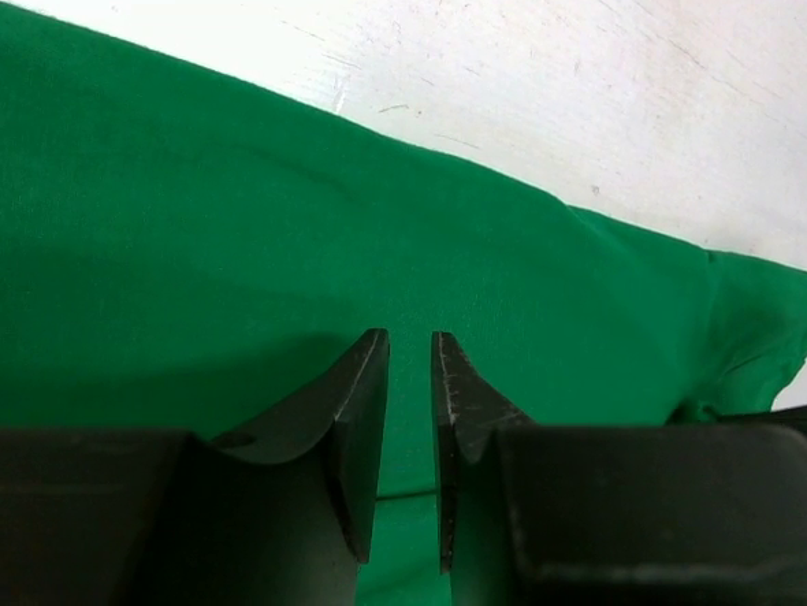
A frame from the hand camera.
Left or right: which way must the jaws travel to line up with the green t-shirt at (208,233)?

left

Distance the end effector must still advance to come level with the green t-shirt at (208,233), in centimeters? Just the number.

2.0

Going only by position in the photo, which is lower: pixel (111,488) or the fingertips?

pixel (111,488)

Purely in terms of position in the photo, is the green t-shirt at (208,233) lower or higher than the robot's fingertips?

higher

